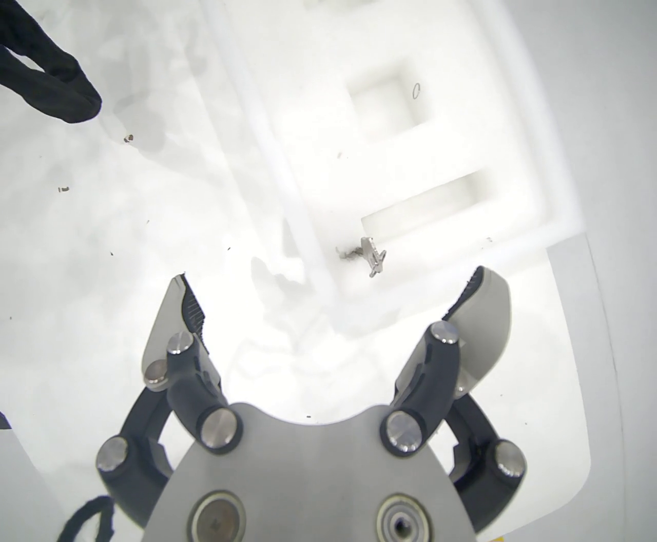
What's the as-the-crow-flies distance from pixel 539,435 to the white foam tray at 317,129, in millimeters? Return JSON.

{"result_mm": 370}

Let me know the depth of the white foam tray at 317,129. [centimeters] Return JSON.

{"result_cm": 17.5}

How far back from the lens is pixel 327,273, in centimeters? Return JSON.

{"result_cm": 18.0}

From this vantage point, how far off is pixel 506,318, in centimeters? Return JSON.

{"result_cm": 8.0}

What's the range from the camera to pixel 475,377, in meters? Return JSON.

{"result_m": 0.078}

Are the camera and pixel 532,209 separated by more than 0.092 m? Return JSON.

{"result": true}

